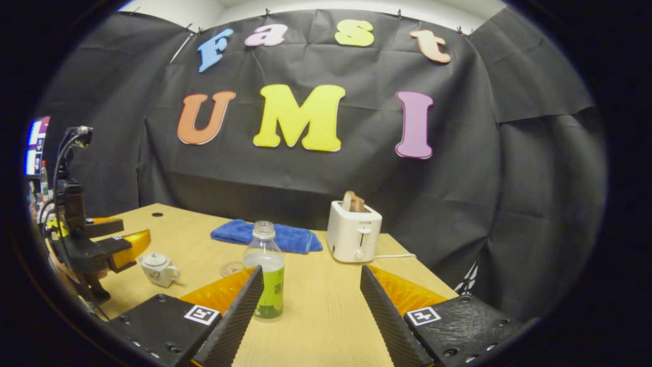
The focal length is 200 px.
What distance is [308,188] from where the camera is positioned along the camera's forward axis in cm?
75.5

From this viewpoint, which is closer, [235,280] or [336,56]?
[235,280]

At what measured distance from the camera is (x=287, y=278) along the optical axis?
0.415 metres

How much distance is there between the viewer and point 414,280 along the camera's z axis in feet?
1.402

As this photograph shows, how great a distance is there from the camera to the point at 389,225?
762mm

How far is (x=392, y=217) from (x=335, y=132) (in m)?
0.446

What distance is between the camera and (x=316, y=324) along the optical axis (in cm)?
26.2

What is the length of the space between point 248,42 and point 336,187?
39.85 inches

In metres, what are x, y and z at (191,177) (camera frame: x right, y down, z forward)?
(-0.656, -0.035, 0.790)

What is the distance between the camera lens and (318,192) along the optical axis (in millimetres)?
755

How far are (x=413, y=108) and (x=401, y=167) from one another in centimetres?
26.9

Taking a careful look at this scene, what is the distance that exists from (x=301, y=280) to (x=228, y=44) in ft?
4.412

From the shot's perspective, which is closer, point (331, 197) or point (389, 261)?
point (389, 261)

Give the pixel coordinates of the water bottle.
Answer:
[266,271]

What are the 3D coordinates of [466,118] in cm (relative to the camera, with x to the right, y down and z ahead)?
(59.6, -30.5, 61.7)

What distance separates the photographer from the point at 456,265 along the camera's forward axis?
652mm

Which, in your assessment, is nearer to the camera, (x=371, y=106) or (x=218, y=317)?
(x=218, y=317)

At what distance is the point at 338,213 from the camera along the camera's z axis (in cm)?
56.2
